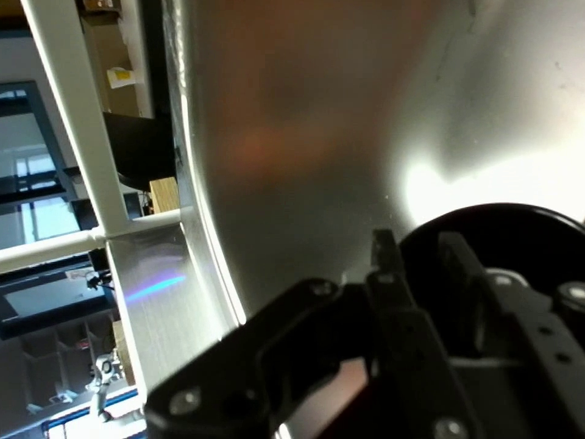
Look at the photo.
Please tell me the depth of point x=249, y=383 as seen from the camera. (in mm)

About 89 mm.

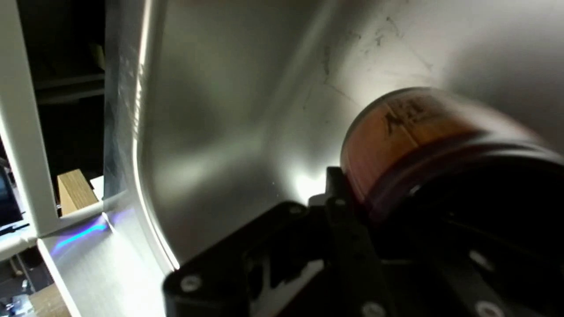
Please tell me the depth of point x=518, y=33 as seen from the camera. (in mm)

About 183 mm.

